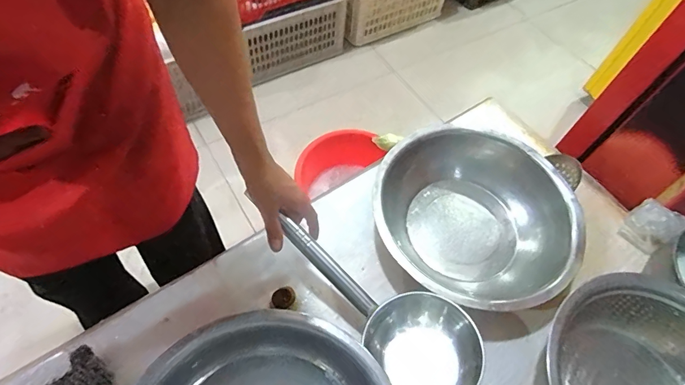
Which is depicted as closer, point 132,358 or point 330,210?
point 132,358

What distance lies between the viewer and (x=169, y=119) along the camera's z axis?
0.554m

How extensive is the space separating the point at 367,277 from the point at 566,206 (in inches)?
12.96

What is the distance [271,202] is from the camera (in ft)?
1.661

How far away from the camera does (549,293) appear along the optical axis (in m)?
0.548

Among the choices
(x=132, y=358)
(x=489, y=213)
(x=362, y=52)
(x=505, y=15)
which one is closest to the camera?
(x=132, y=358)

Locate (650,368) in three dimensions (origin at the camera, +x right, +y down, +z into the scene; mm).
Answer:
(456, 261, 592)

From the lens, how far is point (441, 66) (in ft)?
5.710

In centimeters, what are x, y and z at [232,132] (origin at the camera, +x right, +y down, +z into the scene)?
(-12.6, -6.8, 45.8)

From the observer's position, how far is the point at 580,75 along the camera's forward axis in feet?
5.533

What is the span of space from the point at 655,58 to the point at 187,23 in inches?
51.39

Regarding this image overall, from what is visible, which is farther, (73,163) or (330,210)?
(330,210)

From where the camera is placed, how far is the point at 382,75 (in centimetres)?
164.5

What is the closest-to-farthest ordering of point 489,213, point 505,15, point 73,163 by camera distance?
point 73,163 < point 489,213 < point 505,15

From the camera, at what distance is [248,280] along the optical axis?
0.604 metres

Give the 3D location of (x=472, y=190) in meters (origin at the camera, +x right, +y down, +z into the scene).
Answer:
(0.232, -0.004, 0.717)

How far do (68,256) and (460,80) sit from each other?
5.097 feet

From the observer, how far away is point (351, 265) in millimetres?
639

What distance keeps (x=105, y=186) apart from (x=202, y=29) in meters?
0.261

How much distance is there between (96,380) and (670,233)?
881mm

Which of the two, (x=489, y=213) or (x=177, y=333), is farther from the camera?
(x=489, y=213)

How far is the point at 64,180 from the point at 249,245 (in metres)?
0.255

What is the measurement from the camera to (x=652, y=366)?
23.36 inches
